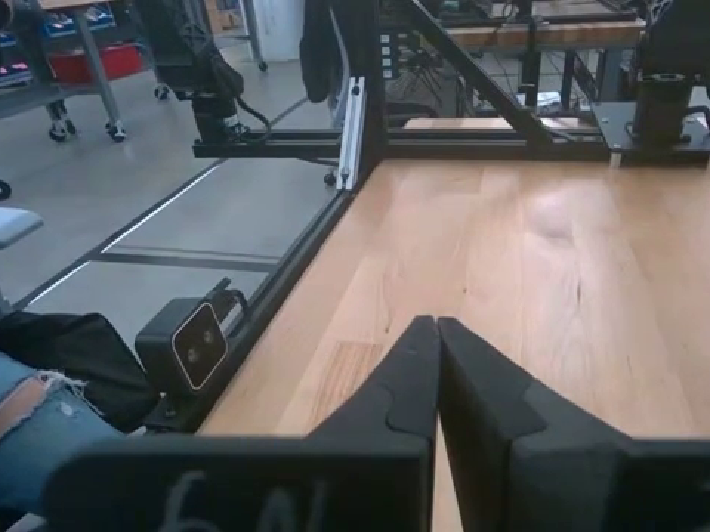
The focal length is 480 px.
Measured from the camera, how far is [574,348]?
313 mm

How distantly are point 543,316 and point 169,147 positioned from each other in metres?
3.875

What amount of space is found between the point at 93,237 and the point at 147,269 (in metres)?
0.544

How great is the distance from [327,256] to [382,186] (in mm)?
165

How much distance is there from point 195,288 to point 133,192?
133.6cm

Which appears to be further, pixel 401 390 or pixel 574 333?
pixel 574 333

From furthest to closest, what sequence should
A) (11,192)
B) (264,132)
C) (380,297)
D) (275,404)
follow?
(11,192) > (264,132) > (380,297) > (275,404)

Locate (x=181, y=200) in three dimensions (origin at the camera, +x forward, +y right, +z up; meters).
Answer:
(2.868, -1.002, 0.383)

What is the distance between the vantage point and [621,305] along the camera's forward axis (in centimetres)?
34.4

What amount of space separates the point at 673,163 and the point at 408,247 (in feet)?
1.183

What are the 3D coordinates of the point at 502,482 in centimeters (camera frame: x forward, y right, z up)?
(6.1, 1.9, -2.8)

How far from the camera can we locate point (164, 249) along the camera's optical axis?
7.689ft

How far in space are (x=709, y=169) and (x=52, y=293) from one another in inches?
91.62

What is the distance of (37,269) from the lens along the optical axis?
2290mm

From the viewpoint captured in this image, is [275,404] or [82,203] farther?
[82,203]

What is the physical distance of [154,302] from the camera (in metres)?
1.956

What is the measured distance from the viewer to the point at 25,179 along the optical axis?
342.8 centimetres

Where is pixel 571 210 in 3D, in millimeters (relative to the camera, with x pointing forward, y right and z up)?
(477, 224, 57)

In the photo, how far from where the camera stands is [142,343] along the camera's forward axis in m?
0.287

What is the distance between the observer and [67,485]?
0.036 metres

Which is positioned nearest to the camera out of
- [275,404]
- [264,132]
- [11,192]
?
[275,404]

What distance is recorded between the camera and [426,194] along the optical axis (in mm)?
554

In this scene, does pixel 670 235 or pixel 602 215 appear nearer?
pixel 670 235
